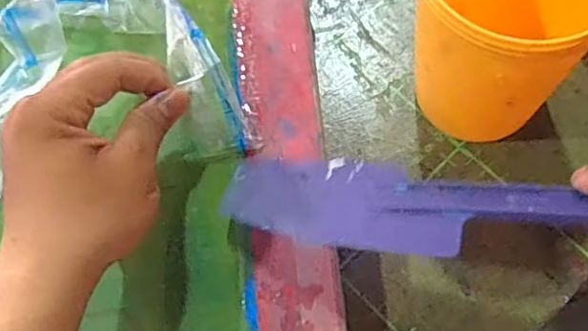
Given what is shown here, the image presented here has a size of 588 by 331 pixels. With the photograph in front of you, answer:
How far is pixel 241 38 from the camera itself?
1.047ft

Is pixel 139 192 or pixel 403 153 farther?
pixel 403 153

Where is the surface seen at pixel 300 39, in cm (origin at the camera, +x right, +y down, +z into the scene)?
(0.4, -7.1, 31.7)

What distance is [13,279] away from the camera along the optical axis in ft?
0.707

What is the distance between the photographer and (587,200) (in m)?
0.221

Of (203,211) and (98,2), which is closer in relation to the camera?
(203,211)

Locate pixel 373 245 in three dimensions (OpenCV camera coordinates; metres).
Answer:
(0.035, 0.034, 0.239)

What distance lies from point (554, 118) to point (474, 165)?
0.056m

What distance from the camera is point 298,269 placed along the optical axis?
0.278 metres

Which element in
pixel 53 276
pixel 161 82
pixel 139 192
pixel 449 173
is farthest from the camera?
pixel 449 173

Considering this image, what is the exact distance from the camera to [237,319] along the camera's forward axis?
10.89 inches

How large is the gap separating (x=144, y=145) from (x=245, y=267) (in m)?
0.080

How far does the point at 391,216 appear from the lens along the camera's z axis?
0.246 metres

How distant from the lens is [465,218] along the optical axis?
0.760 ft

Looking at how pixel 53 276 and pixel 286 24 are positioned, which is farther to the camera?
pixel 286 24

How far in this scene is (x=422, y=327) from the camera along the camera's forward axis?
290mm

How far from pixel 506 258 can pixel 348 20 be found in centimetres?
17.5

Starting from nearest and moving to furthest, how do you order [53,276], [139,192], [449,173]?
[53,276]
[139,192]
[449,173]

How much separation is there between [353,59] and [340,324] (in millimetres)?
163

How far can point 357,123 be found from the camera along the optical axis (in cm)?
33.1

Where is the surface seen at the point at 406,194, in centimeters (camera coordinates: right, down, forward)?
(5.2, 1.3, 25.2)

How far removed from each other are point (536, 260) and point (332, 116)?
14.2cm

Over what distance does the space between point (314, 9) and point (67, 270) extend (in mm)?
221
